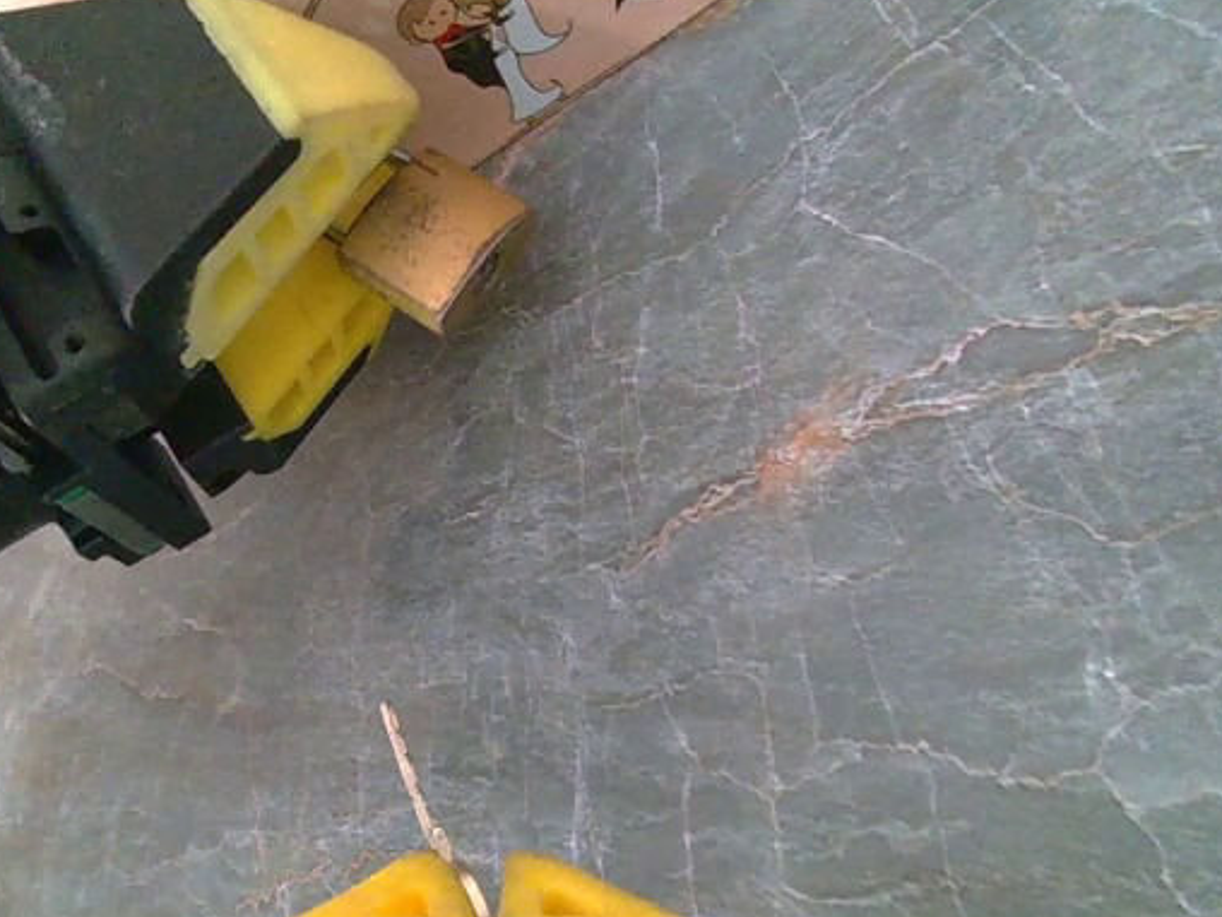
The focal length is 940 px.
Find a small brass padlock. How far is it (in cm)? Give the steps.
Location: (434, 244)
Endpoints: (389, 300), (480, 175)
Span in pixels = √((480 - 389)² + (300 - 175)²) = 155 px
True span ≈ 3.0 cm
Depth = focal length × true span / span in pixels = 940 × 3.0 / 155 = 18.2 cm
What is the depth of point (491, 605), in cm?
18.2
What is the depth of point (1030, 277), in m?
0.13
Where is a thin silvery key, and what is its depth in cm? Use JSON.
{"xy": [412, 790], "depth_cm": 18.0}
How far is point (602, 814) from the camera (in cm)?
15.1
